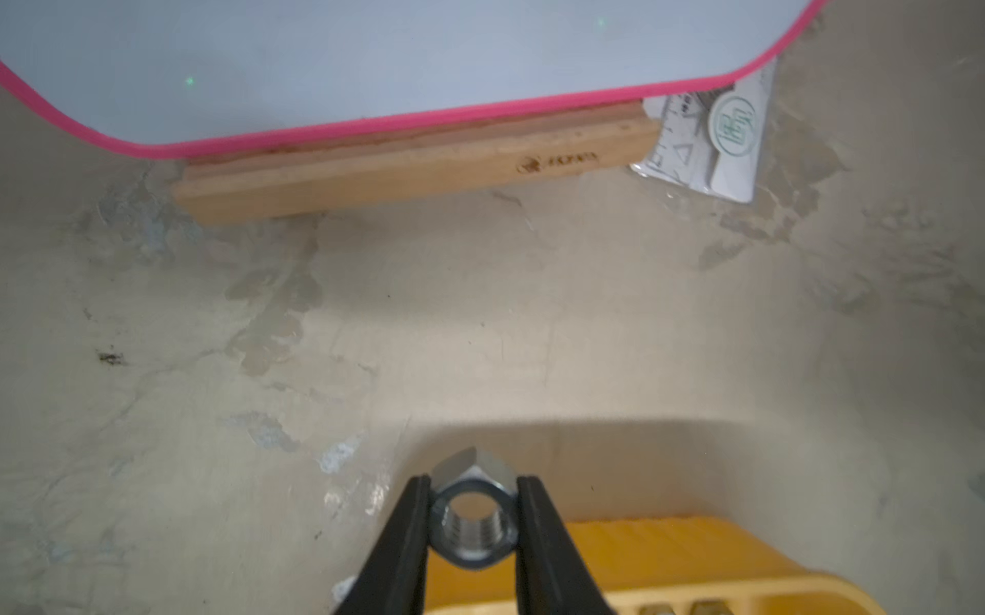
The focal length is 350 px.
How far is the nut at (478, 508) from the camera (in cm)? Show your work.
Physical size ~ 2.1 cm
Edge pixels: (430, 508), (516, 508)
Size in the image = 516 - 430 = 86 px
Depth = focal length * physical size / size in the image = 350 * 2.1 / 86 = 8.5 cm
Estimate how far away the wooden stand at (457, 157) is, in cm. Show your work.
Physical size ~ 18.3 cm
Edge pixels: (174, 196), (660, 130)
Size in the image = sqrt((660 - 174)**2 + (196 - 130)**2) = 490 px
Depth = focal length * physical size / size in the image = 350 * 18.3 / 490 = 13.1 cm
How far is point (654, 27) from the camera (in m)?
0.114
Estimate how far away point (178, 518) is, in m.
0.176
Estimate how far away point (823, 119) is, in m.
0.211
